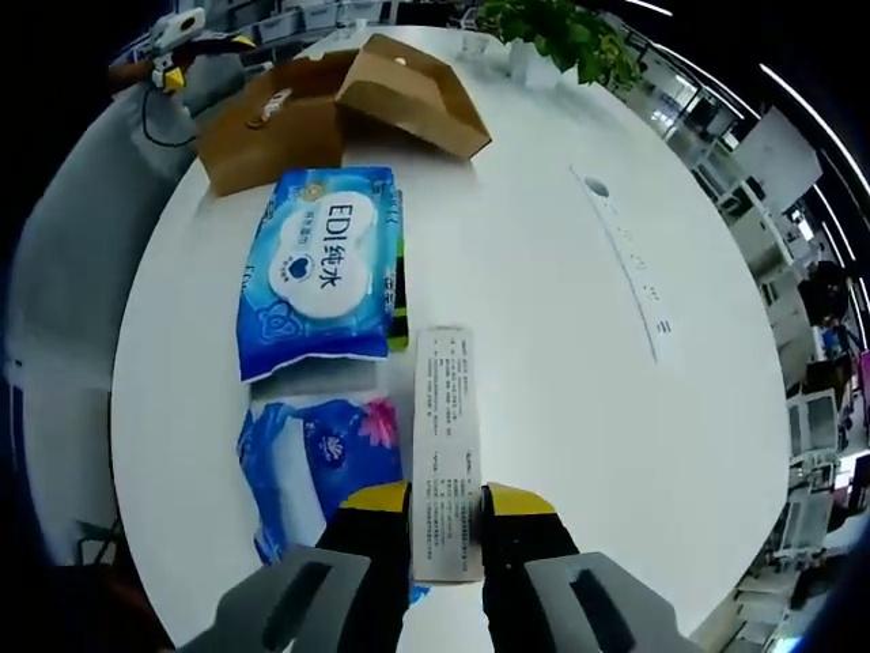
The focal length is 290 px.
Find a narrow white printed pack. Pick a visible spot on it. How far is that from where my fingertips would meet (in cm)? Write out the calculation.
Where the fingertips would meet: pixel (471, 467), depth: about 12.8 cm
Narrow white printed pack: pixel (446, 436), depth: about 11.6 cm
Forward = object depth - fingertip depth = 11.6 - 12.8 = -1.2 cm
Right of the fingertips: about -1.2 cm
Down from the fingertips: about -1.9 cm
Distance = sqrt(forward^2 + right^2 + down^2) = sqrt((-1.2)^2 + (-1.2)^2 + (-1.9)^2) = 2.5 cm
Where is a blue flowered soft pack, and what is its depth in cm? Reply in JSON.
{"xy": [320, 463], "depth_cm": 11.6}
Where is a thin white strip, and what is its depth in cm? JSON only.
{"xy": [625, 259], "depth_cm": 27.8}
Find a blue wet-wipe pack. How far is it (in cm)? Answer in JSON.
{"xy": [320, 272], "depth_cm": 17.1}
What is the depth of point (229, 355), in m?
0.17
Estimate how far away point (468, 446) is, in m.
0.11
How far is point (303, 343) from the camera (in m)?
0.15
